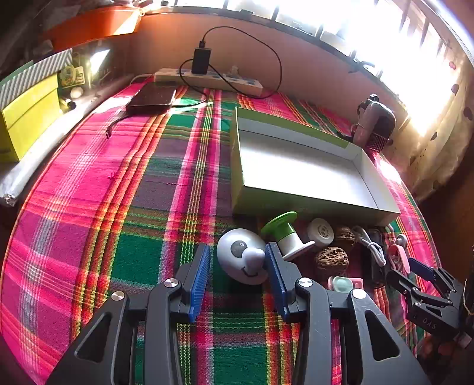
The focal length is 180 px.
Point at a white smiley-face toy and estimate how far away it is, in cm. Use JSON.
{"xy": [241, 258], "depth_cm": 11.3}
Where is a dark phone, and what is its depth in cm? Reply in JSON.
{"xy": [153, 98], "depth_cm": 24.3}
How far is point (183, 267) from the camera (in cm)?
9.1
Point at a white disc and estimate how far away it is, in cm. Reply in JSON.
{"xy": [321, 232], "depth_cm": 14.5}
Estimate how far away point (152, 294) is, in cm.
6.6
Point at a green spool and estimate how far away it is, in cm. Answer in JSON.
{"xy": [284, 231], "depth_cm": 13.0}
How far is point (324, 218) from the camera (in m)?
0.17
